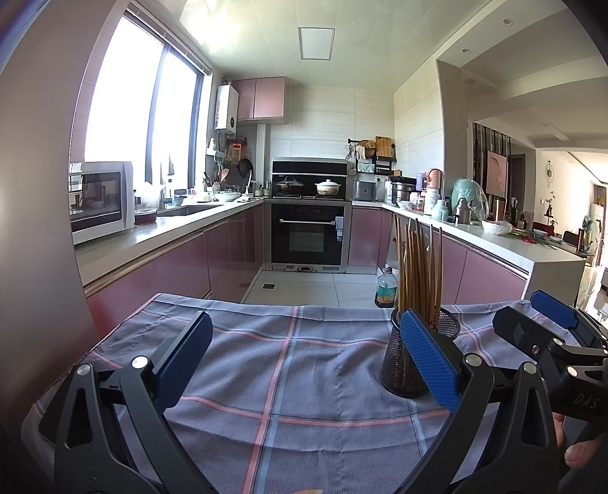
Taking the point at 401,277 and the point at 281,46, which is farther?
the point at 281,46

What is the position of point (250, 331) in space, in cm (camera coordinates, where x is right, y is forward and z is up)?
(-8.9, 35.4, -14.0)

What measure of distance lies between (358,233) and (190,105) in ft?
7.36

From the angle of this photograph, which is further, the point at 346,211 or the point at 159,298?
the point at 346,211

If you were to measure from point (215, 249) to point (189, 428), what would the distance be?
1083mm

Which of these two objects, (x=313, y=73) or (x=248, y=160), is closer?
(x=313, y=73)

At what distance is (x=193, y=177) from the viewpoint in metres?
2.13

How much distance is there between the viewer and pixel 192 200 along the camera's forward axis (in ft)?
5.77

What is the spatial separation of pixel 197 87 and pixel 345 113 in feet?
6.02

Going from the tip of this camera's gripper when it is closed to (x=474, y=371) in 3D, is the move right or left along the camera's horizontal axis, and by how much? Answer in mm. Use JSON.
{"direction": "right", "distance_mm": 55}

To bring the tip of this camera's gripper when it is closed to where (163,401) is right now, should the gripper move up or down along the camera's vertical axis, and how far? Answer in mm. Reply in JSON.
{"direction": "down", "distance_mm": 21}

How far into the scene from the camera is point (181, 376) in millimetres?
74

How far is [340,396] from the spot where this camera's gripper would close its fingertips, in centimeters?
18.8

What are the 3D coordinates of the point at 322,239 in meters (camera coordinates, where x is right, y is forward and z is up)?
(0.178, 2.489, 0.059)

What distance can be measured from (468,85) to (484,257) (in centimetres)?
242.8

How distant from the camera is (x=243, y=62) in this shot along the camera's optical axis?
6.153 ft

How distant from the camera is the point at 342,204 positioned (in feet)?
7.77

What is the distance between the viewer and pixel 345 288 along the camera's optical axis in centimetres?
222.2

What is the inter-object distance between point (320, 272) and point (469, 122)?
3218 millimetres

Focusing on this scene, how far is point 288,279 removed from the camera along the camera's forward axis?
7.791ft

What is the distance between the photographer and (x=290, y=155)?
9.208ft

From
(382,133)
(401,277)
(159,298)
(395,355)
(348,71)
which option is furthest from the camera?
(382,133)

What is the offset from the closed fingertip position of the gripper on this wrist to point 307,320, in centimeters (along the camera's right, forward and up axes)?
(0.3, 26.7, -9.7)

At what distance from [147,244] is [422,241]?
0.71 m

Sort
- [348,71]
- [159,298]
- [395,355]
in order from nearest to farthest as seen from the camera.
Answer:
1. [395,355]
2. [159,298]
3. [348,71]

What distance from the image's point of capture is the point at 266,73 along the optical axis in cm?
219.3

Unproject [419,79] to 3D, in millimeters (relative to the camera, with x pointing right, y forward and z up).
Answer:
(1155, 1719, 1687)
